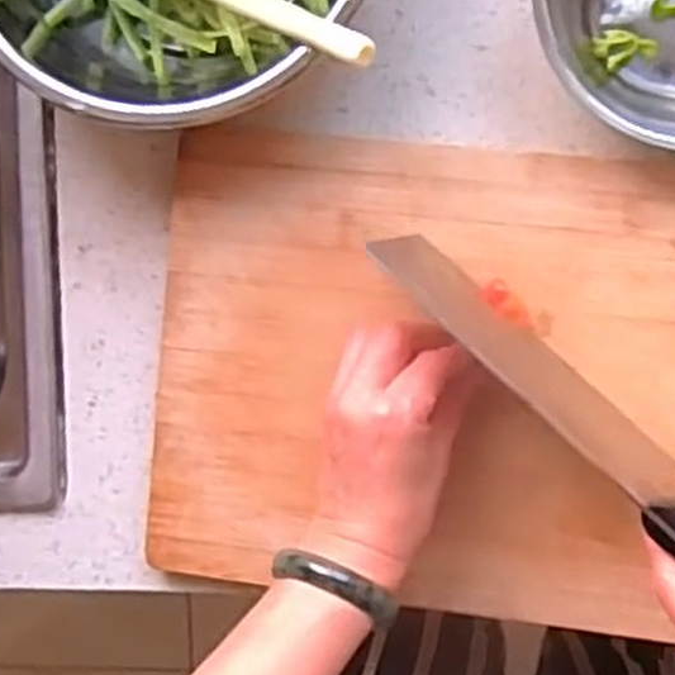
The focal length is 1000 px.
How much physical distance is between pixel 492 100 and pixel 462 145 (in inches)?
1.18

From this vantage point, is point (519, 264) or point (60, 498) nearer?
point (519, 264)

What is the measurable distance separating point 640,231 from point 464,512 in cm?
18.1

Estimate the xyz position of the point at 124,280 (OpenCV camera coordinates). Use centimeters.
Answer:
(-12.5, -3.4, 59.2)

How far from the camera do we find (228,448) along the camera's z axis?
1.893ft

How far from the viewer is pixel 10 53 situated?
1.652 ft

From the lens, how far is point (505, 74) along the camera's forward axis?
55.0 centimetres

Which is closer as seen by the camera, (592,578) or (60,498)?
(592,578)

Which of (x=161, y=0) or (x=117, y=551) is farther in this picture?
(x=117, y=551)

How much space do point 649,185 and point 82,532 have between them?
1.260 feet

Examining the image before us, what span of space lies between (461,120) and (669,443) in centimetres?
20.9

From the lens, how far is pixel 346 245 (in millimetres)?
553

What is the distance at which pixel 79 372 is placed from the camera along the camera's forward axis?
60.2 cm

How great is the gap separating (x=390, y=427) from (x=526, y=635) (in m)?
0.71

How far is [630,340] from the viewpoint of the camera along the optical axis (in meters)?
0.54

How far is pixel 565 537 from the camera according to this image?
561 millimetres

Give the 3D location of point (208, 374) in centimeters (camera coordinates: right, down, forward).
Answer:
(-7.3, 2.0, 57.3)

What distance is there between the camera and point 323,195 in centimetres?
55.2

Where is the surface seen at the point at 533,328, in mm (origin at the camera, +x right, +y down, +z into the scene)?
(108, -5, 547)

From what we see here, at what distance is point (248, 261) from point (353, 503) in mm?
153

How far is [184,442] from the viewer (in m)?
0.58
